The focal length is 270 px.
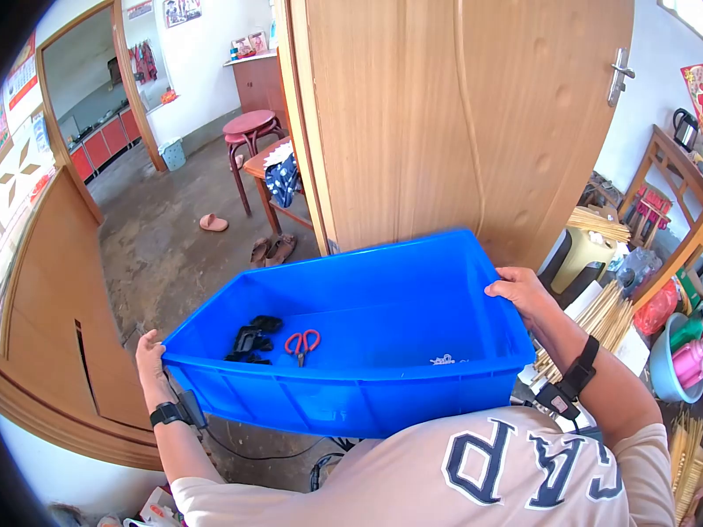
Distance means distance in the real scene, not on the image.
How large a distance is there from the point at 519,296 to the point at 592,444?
0.22 meters

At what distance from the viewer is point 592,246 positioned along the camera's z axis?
2.477 ft

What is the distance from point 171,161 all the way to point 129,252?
39.44 inches

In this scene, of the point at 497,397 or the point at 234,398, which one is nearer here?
the point at 497,397

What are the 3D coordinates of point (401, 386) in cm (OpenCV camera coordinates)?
(5.5, 14.2, 28.4)

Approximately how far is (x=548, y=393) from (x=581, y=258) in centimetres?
89.4

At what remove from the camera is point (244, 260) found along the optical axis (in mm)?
1177

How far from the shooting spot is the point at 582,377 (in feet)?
0.71

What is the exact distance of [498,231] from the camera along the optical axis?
684 mm

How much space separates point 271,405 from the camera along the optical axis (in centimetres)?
37.9

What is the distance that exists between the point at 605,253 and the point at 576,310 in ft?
1.19

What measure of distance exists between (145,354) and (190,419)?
137 mm

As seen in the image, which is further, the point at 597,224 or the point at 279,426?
the point at 597,224

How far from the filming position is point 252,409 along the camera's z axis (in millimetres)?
405

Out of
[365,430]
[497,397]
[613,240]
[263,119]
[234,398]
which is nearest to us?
[497,397]

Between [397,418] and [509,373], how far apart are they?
16.3cm

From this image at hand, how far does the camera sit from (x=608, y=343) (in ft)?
1.69

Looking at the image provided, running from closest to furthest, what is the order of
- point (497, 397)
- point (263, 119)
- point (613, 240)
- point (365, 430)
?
1. point (497, 397)
2. point (365, 430)
3. point (613, 240)
4. point (263, 119)

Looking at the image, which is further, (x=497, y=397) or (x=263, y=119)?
(x=263, y=119)

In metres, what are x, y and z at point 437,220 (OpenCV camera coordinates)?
(0.209, -0.106, 0.631)

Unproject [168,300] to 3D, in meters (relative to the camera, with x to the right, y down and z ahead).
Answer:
(-0.885, 0.178, 1.076)

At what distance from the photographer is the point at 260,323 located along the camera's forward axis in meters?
0.73

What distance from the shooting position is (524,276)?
322 mm
